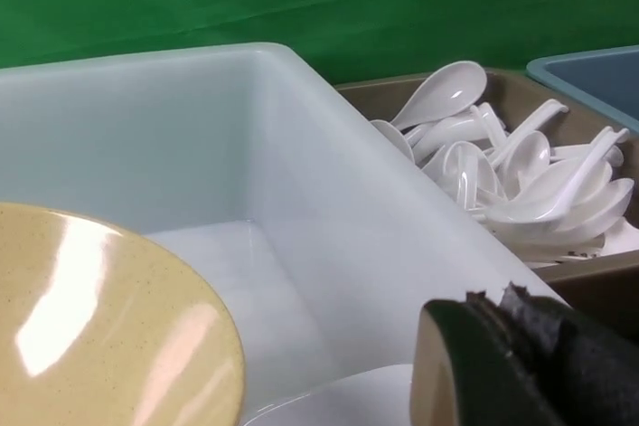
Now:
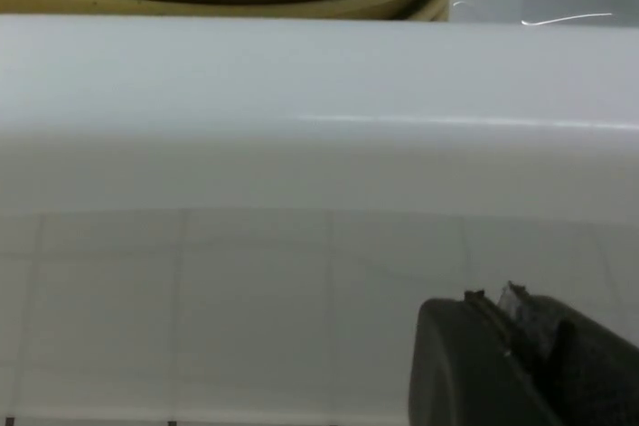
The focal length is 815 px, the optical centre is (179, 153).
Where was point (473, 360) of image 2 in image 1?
on the gripper
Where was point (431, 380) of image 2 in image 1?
on the gripper
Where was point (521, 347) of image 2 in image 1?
on the gripper
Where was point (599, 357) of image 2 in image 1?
on the gripper
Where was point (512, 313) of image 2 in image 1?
on the gripper
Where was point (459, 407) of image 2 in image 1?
on the gripper
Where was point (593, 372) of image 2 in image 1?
on the gripper
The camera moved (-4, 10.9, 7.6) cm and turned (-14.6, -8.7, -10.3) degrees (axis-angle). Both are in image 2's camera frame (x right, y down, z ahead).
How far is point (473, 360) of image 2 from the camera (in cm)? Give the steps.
In image 1: it moves with the camera, so can't triangulate
Depth ≈ 9.6 cm
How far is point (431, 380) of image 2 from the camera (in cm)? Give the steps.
In image 1: it moves with the camera, so can't triangulate
Depth ≈ 10.8 cm
